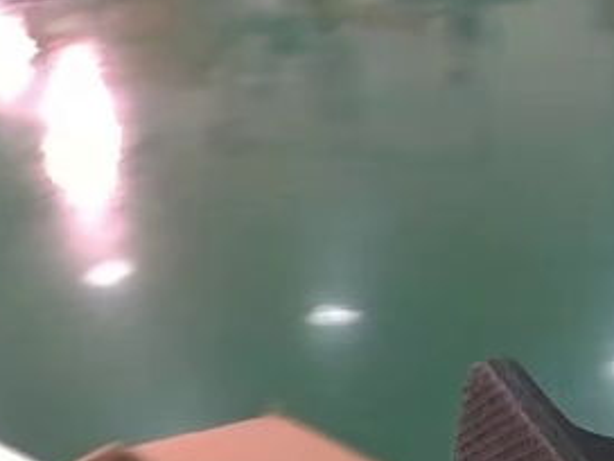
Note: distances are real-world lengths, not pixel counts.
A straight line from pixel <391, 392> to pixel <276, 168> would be 4.8 ft long.
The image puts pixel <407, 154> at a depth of 11.8 ft.
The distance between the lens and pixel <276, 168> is 11.7 ft.
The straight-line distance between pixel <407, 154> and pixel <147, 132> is 3.5 ft.
